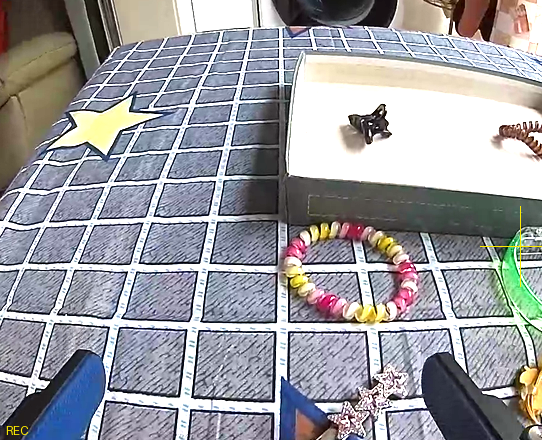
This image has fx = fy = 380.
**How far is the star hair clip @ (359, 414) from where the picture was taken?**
About 14.0cm

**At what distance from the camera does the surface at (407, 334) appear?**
About 16.8cm

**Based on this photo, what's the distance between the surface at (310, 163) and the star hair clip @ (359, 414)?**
About 17.5cm

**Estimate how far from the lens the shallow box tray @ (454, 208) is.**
About 19.9cm

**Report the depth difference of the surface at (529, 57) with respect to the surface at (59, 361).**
About 30.9cm

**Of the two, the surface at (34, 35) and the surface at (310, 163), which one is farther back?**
The surface at (34, 35)

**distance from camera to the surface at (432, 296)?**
About 18.4cm

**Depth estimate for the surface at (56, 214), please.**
About 24.9cm

